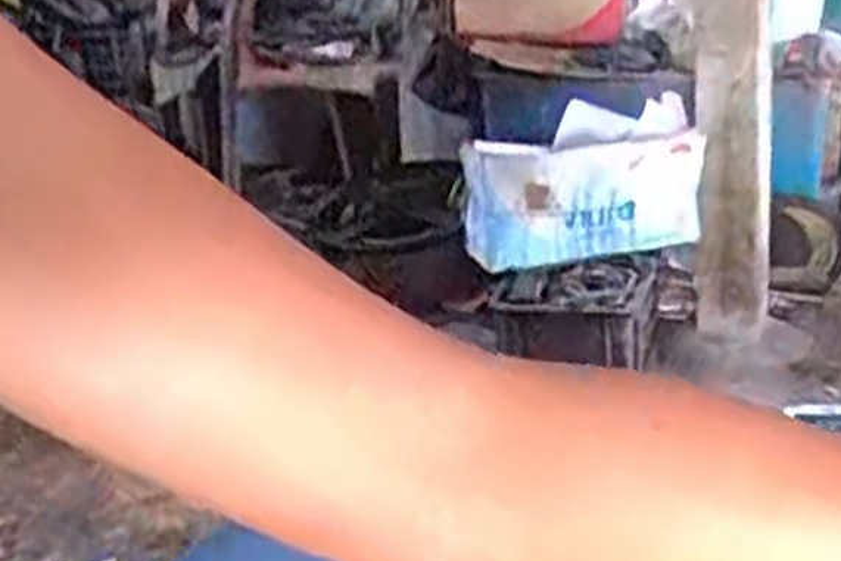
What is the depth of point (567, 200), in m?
1.728
